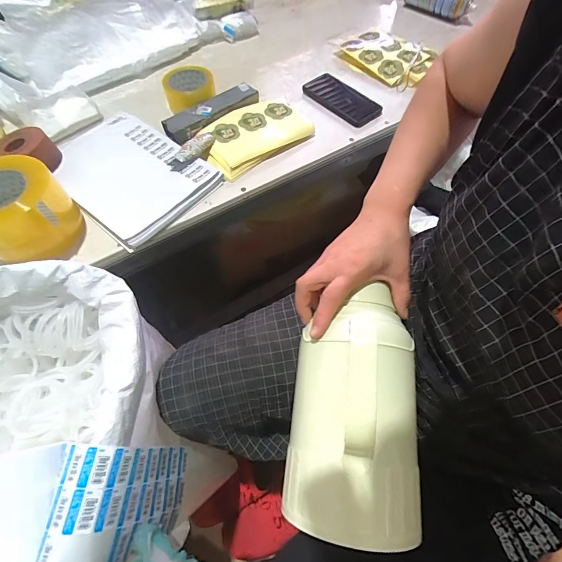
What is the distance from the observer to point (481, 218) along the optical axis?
26.8 centimetres

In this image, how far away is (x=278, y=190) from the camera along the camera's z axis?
0.622 m

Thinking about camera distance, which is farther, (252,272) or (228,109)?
(252,272)

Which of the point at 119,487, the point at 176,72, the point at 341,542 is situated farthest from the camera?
the point at 176,72

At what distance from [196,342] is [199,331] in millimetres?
593

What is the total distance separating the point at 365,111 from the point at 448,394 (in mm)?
583

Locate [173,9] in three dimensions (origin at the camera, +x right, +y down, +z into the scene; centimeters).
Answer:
(-26.6, -67.2, 80.7)

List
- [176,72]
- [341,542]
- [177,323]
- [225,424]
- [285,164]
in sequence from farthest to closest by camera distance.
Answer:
1. [177,323]
2. [176,72]
3. [285,164]
4. [225,424]
5. [341,542]

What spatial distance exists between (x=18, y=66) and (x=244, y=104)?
53.8 cm

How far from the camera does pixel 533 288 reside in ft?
0.759

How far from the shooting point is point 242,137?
0.623 metres

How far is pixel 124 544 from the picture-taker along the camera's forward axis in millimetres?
338

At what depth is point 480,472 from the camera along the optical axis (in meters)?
0.354

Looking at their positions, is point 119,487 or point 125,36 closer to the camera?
point 119,487

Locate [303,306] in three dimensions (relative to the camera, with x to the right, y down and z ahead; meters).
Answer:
(0.027, 0.029, 0.380)

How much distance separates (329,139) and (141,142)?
0.361 m

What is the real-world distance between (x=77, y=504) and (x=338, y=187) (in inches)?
35.91

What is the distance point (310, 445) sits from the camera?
12.09 inches

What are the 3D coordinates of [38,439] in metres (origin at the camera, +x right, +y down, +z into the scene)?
(-0.304, 0.199, 0.408)

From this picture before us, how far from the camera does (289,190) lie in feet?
2.107

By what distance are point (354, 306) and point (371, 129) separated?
0.448 m

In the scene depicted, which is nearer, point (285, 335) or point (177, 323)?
point (285, 335)

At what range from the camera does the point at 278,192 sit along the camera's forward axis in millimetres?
626
